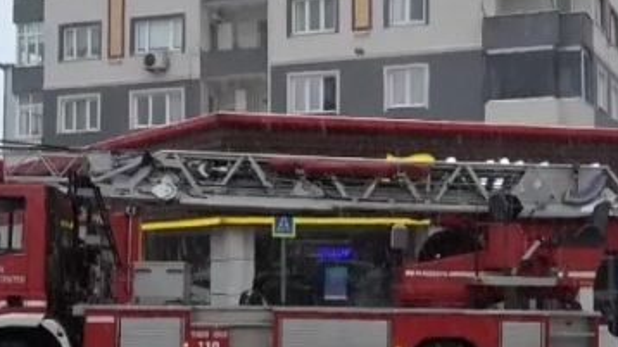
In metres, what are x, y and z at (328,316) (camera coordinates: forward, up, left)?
(15.66, -1.77, -0.25)

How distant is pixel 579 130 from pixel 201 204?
14.1 metres

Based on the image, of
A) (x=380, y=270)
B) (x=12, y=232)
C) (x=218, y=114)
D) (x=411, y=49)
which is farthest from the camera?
(x=411, y=49)

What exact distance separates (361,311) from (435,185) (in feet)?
7.57

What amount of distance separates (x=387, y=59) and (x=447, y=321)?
78.9 feet

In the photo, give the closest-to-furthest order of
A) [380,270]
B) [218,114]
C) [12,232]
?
1. [12,232]
2. [380,270]
3. [218,114]

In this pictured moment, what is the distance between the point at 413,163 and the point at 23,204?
5071 millimetres

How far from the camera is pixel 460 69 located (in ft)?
124

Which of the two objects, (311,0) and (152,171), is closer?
(152,171)

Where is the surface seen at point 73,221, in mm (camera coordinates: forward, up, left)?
(16378, -620, 3011)

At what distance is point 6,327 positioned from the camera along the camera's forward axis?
15314 mm

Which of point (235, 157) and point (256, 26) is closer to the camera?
point (235, 157)

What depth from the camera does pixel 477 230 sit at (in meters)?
16.7

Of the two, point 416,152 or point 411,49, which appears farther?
point 411,49

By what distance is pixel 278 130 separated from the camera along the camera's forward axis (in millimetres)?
27515

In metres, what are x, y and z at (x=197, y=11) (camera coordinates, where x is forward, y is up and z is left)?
(44.05, 5.61, 3.84)

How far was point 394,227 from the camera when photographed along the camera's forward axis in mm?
17395

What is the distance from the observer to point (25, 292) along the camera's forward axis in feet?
50.4

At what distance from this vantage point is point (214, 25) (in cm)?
4496

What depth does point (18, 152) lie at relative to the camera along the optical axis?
670 inches

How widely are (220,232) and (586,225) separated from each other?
11.7 m

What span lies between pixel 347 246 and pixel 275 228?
10.2 m

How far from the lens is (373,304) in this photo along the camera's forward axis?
17.2m
